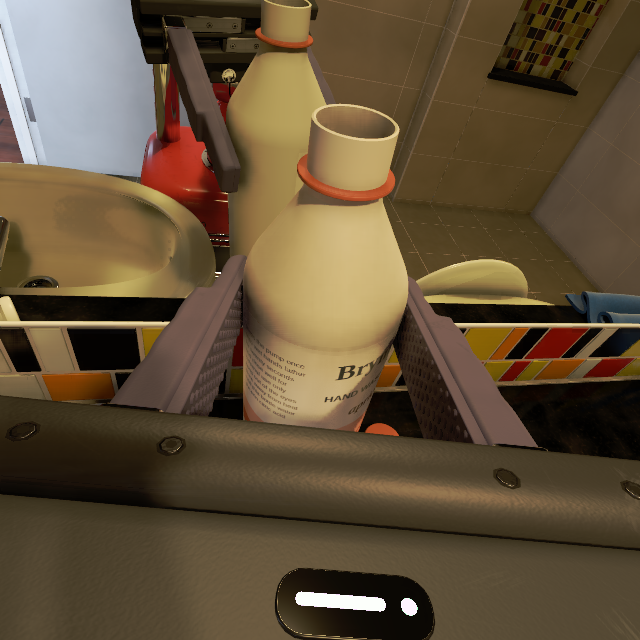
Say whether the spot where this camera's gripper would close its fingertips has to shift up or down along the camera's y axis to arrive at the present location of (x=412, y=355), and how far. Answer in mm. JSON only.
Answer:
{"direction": "down", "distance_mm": 29}

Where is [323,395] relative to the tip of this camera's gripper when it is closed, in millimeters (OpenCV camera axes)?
(1, 47, -35)

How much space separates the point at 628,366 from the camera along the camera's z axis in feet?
1.537

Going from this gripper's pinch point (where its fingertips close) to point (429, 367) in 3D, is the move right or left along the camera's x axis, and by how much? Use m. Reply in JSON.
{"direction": "right", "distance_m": 0.035}

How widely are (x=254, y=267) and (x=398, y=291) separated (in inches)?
2.14

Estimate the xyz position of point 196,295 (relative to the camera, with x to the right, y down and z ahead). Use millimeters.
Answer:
(-45, -9, 151)

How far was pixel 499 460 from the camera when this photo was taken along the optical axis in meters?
0.078

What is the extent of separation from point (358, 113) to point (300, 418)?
0.124 metres

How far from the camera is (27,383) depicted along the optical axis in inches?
11.76

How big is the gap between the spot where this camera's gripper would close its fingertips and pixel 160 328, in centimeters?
13.4

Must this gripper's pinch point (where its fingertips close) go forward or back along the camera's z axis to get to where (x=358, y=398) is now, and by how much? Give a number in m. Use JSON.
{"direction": "back", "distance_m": 0.022}

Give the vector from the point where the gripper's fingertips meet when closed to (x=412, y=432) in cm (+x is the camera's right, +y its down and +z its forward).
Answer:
(8.3, 11.7, 16.9)

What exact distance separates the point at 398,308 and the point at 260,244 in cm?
5.7

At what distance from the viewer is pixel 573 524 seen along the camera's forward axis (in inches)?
2.63

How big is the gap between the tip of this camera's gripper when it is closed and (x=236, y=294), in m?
0.058

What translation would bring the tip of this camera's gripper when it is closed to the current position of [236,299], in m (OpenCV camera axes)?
(-0.033, 0.008, -0.046)

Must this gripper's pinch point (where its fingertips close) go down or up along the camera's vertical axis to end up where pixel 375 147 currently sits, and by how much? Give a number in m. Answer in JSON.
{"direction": "up", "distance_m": 0.034}

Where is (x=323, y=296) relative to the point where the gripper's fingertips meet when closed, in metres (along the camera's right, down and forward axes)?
(0.001, 0.008, -0.065)

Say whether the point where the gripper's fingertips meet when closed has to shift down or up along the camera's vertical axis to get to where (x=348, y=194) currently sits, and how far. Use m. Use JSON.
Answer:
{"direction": "up", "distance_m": 0.023}

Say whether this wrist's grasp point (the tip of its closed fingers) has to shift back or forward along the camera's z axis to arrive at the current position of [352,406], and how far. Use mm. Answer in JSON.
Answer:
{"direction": "back", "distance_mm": 19}
